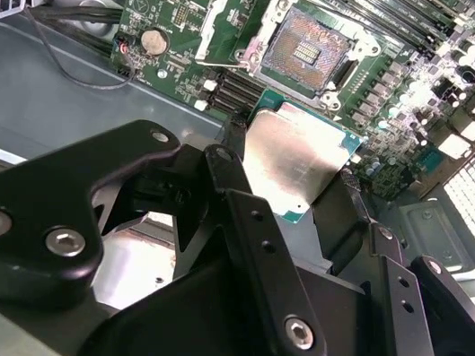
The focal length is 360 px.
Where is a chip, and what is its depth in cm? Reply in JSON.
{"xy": [308, 52], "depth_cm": 28.8}
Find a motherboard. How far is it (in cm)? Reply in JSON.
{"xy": [398, 52], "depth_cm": 28.7}
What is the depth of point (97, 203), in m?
0.081
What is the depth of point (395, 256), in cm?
11.1
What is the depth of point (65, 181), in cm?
7.4
